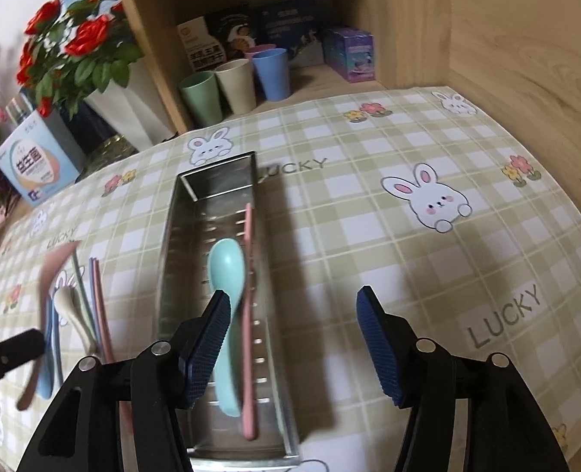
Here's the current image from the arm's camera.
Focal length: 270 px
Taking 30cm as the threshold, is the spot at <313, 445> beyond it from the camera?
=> no
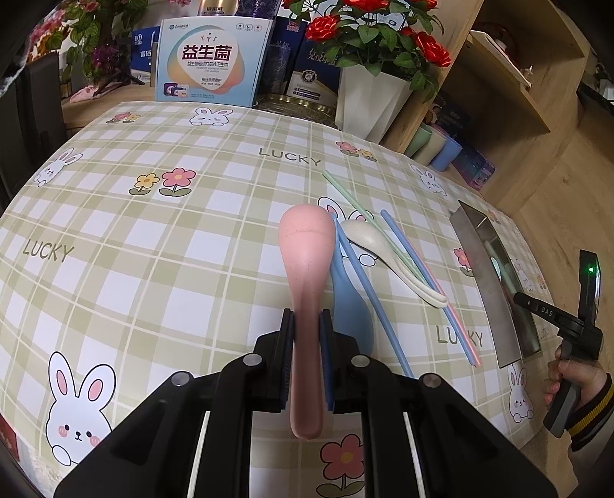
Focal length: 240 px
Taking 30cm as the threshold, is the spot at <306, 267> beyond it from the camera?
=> no
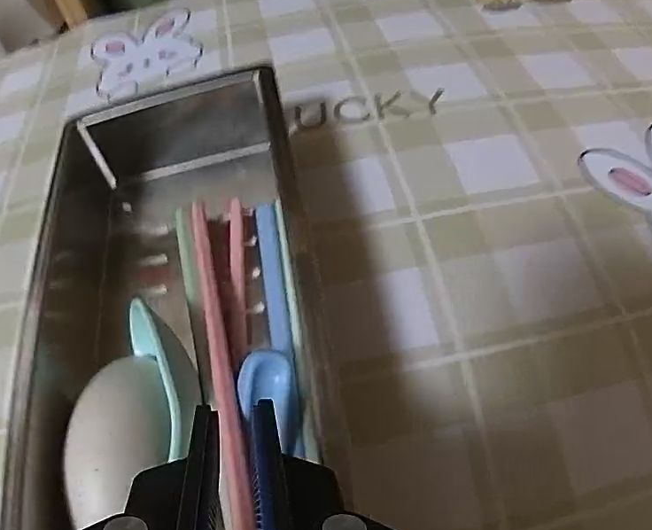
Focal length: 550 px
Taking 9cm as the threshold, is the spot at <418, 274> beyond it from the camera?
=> yes
